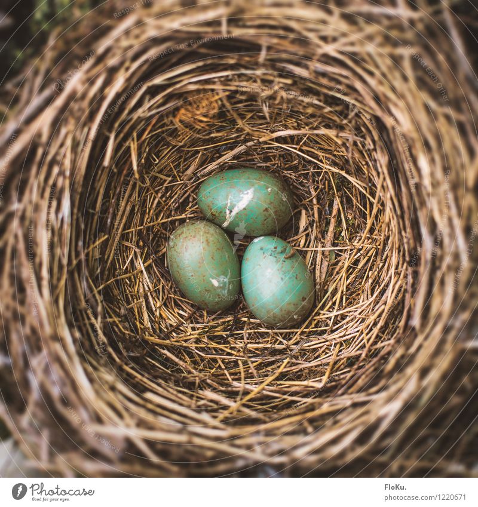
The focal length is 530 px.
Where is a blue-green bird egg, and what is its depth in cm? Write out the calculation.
Location: (245, 202)
Edge pixels: (198, 194), (292, 208)
Span in the image = sqrt((292 - 198)**2 + (208 - 194)**2) = 95 px
True span ~ 2.9 cm
Depth = focal length * true span / span in the image = 530 * 2.9 / 95 = 16.2 cm
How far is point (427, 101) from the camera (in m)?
0.126
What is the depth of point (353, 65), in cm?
13.0
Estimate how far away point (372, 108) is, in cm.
13.5
